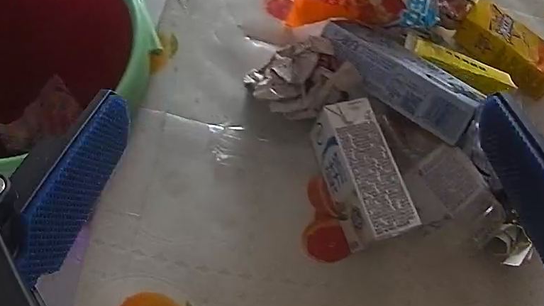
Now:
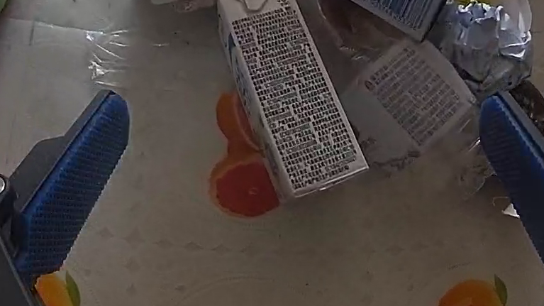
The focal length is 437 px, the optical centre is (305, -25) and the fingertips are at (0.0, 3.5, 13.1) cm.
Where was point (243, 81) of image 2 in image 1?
[337, 168]
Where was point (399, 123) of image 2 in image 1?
[438, 198]
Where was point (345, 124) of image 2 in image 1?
[407, 196]
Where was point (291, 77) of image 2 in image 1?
[374, 165]
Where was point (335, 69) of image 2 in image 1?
[400, 162]
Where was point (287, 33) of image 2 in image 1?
[371, 137]
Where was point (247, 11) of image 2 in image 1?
[345, 122]
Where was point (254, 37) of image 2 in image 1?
[350, 139]
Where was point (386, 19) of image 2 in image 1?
[432, 132]
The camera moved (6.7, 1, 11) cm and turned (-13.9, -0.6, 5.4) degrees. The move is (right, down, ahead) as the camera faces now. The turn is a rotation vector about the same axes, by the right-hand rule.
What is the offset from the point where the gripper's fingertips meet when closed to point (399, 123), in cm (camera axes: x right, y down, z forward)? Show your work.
Same point in image 1: (438, 198)
Lens distortion: too large to triangulate
Depth ≈ 19.9 cm
Right of the camera ≈ 4.5 cm
Down from the camera ≈ 7.2 cm
From the fingertips = (right, down, depth) - fingertips = (4.5, 7.2, 19.9) - (0.0, 3.5, 13.1) = (4.5, 3.7, 6.8) cm
Between the fingers? no
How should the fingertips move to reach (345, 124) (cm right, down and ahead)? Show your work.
Same point in image 1: (407, 196)
Lens distortion: too large to triangulate
Depth ≈ 19.0 cm
Right of the camera ≈ 1.8 cm
Down from the camera ≈ 6.8 cm
From the fingertips = (right, down, depth) - fingertips = (1.8, 6.8, 19.0) - (0.0, 3.5, 13.1) = (1.8, 3.3, 5.9) cm
Between the fingers? no
